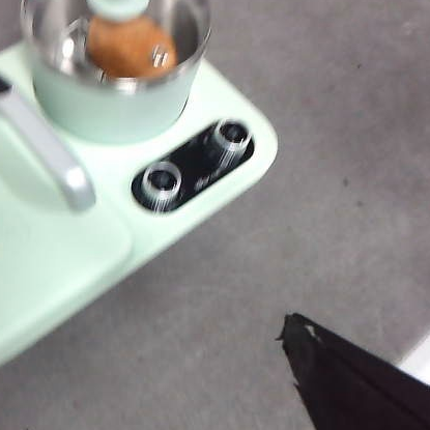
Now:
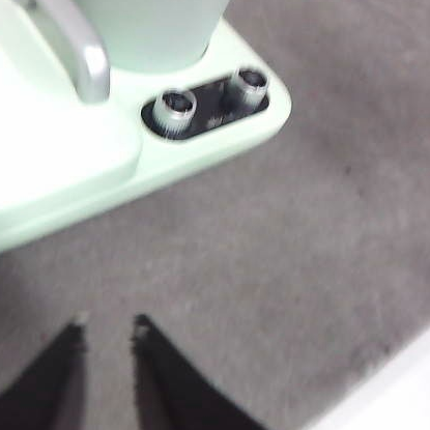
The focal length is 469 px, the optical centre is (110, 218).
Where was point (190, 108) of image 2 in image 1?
[175, 183]
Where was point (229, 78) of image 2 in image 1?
[212, 129]
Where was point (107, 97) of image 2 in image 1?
[94, 201]
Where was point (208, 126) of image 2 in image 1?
[196, 188]
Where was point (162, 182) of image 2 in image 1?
[159, 250]
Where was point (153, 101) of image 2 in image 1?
[141, 175]
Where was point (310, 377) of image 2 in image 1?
hidden
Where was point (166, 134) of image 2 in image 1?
[156, 207]
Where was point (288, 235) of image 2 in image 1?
[288, 265]
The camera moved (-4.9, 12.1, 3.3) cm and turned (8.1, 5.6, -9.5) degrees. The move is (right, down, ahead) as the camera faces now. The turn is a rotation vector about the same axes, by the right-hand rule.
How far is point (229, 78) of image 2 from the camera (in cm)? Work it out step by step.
Same point in image 1: (212, 129)
Lens distortion: small
Corrected for the turn = (212, 129) rotated by (-8.1, -5.6, 9.5) degrees = (171, 211)
Shift in y = 211 - 78 = 133 px
Pixels from centre = 211 - 218 = -7 px
Depth = (focal length · move down - pixels from centre · move ahead) / shift = (469 · 12.1 - (-7) · 3.3) / 133 = (5674.9 - (-23.1)) / 133 = 5698 / 133 = 42.8 cm
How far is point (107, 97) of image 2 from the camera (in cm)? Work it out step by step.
Same point in image 1: (94, 201)
Lens distortion: small
Corrected for the turn = (94, 201) rotated by (-8.1, -5.6, 9.5) degrees = (45, 261)
Shift in y = 261 - 97 = 164 px
Pixels from centre = 261 - 218 = 43 px
Depth = (focal length · move down - pixels from centre · move ahead) / shift = (469 · 12.1 - 43 · 3.3) / 164 = (5674.9 - 141.9) / 164 = 5533 / 164 = 33.7 cm
